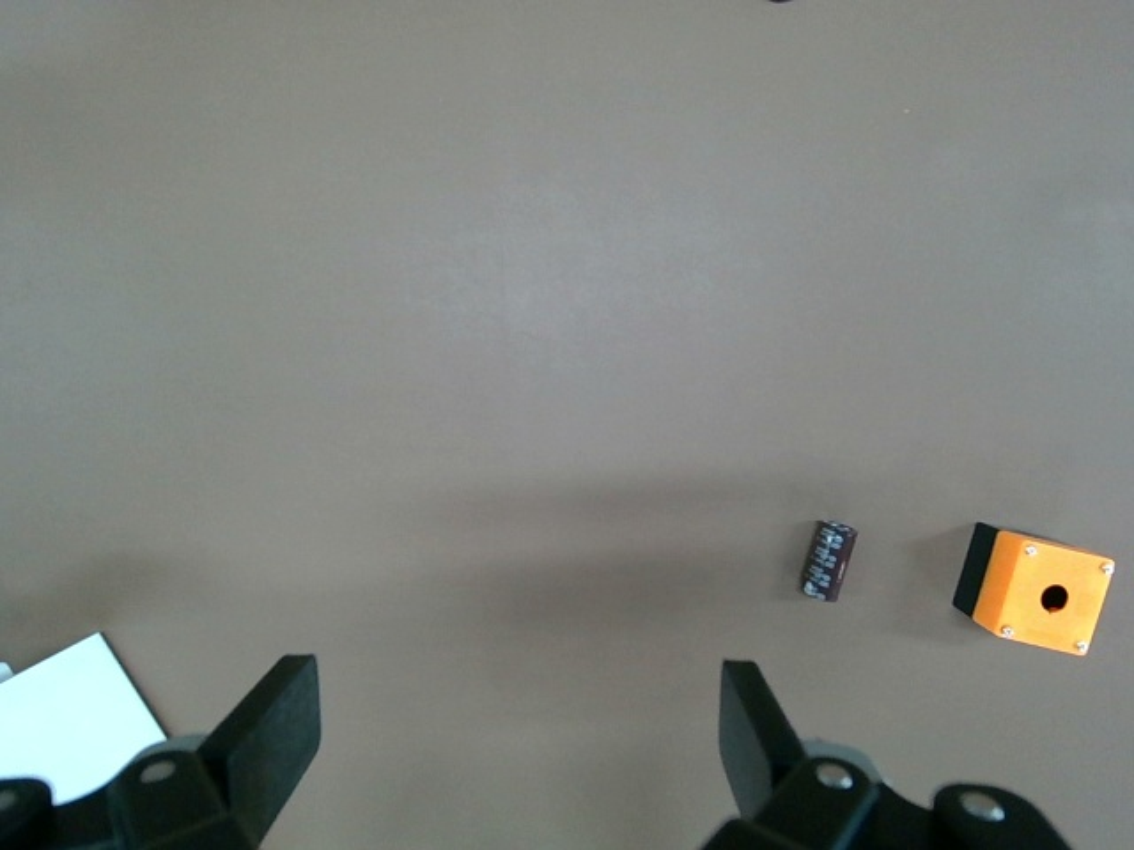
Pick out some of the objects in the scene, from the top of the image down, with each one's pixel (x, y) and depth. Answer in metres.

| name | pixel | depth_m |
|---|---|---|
| black cylindrical capacitor | [823, 574] | 0.556 |
| orange black box | [1037, 590] | 0.518 |

